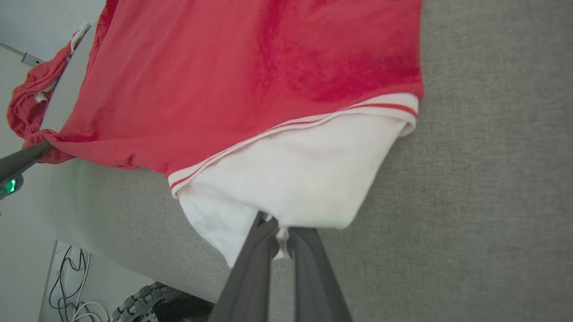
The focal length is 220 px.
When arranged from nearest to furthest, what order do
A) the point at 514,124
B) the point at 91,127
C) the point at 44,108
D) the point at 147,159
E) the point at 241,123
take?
1. the point at 514,124
2. the point at 241,123
3. the point at 147,159
4. the point at 91,127
5. the point at 44,108

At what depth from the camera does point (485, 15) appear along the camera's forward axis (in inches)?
4.22

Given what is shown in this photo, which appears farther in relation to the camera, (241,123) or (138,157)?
(138,157)

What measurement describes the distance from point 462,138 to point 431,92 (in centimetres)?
2.9

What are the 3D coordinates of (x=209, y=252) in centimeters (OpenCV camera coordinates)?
(-6.5, 7.9, 18.7)

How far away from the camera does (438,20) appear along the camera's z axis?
118 millimetres

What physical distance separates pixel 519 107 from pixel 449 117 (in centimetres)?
2.8

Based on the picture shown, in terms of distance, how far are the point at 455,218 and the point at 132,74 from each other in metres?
0.322

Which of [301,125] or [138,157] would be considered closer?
[301,125]

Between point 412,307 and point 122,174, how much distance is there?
1.012ft

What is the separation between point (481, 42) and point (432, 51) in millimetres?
22

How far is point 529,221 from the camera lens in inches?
3.57

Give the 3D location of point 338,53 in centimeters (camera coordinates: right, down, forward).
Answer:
(3.5, -7.0, 14.3)

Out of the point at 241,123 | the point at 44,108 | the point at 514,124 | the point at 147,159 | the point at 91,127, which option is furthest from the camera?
the point at 44,108

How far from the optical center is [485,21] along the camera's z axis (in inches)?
4.21

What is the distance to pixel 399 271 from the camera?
4.47 inches

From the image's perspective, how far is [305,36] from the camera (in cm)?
15.7

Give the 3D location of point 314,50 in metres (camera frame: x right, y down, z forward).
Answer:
(0.020, -0.077, 0.153)

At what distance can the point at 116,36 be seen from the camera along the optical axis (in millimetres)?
282

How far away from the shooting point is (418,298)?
10.9 cm

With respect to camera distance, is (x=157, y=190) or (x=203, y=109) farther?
(x=157, y=190)

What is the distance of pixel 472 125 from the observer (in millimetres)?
106
